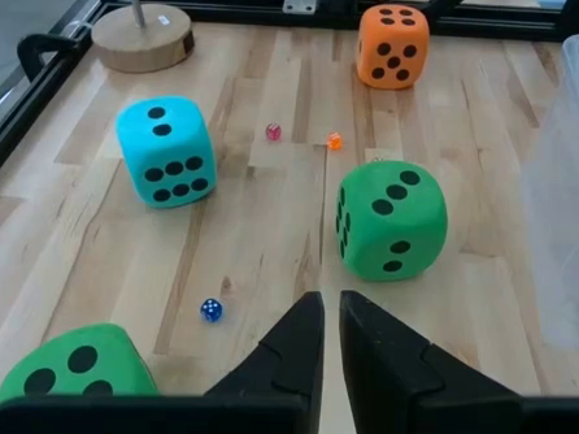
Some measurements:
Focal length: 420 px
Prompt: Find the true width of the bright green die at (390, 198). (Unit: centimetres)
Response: Something like 9.0 centimetres.

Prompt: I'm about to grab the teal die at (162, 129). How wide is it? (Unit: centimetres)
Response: Probably around 7.6 centimetres.

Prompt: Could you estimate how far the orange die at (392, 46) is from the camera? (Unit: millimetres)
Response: Maybe 517 millimetres.

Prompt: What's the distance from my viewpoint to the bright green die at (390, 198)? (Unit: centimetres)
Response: 33.7 centimetres, roughly.

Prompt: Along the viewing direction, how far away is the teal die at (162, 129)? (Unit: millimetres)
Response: 387 millimetres, roughly.

